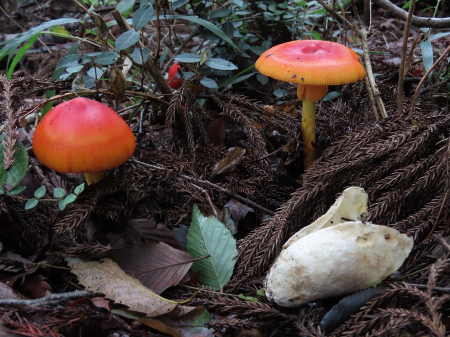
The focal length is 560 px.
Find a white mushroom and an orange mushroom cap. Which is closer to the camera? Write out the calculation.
White mushroom: at (335, 255), depth ~ 35.7 cm
Orange mushroom cap: at (311, 63), depth ~ 45.4 cm
Depths: 35.7 < 45.4
Closer: white mushroom
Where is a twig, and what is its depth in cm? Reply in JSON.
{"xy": [212, 186], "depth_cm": 47.3}
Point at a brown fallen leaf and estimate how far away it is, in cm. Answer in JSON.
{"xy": [119, 286], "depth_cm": 39.6}
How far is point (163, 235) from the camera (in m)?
0.443
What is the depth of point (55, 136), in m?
0.405
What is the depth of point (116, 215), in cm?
44.7
